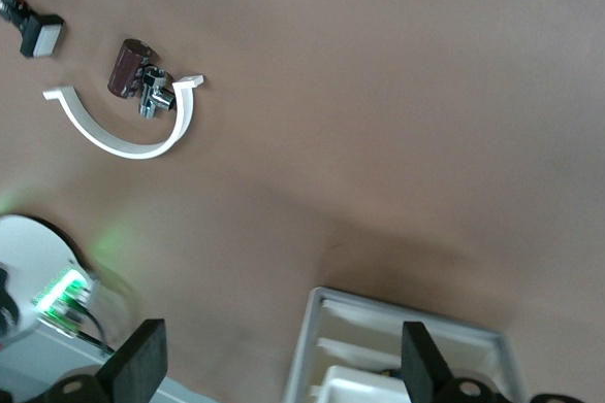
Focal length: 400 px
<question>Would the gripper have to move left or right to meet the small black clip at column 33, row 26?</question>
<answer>Left.</answer>
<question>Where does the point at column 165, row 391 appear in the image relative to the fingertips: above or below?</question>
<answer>Below.</answer>
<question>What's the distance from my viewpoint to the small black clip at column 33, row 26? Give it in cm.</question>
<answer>41.7 cm.</answer>
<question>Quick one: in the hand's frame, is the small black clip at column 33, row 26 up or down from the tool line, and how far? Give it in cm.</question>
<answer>21.4 cm up.</answer>
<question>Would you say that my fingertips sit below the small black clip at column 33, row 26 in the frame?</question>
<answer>Yes.</answer>
